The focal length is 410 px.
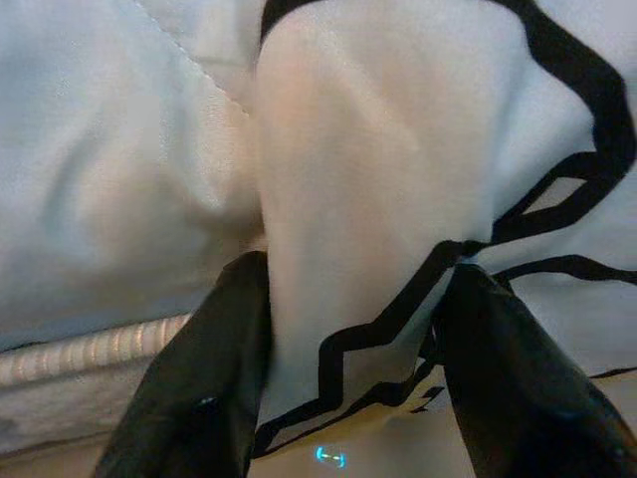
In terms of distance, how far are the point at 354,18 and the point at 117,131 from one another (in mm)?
48

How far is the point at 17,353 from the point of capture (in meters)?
0.099

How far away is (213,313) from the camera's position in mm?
66

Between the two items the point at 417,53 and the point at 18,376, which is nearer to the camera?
the point at 417,53

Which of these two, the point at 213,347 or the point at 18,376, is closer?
the point at 213,347

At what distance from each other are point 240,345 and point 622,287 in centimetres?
10.5

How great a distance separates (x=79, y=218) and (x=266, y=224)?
39mm

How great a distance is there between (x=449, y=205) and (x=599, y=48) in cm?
3.8

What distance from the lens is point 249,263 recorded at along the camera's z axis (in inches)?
2.93

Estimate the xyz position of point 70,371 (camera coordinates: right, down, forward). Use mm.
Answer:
(-62, 33, 99)

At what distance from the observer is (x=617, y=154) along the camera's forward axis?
85 mm

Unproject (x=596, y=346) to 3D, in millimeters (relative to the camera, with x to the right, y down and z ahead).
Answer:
(83, 32, 122)

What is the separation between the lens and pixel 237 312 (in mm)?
66

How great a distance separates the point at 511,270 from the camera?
92mm

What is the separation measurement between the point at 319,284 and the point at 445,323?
0.091 feet

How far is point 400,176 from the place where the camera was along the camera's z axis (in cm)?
6.6

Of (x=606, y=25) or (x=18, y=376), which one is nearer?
(x=606, y=25)

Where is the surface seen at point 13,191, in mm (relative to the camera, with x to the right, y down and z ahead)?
(-58, -9, 76)

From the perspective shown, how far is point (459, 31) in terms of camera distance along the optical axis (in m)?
0.063

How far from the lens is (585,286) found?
10.4 cm

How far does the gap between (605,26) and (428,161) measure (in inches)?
1.56
